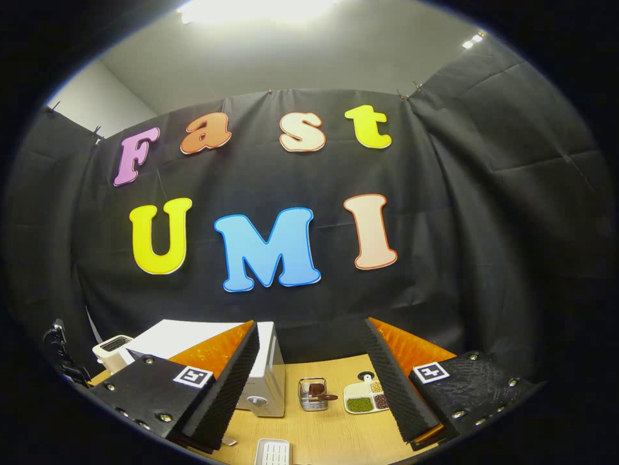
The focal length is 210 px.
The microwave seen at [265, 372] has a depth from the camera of 12.5 inches.
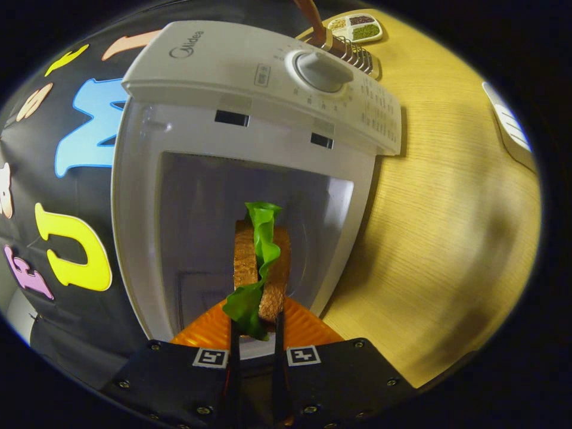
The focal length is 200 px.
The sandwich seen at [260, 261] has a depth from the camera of 4.8 inches.
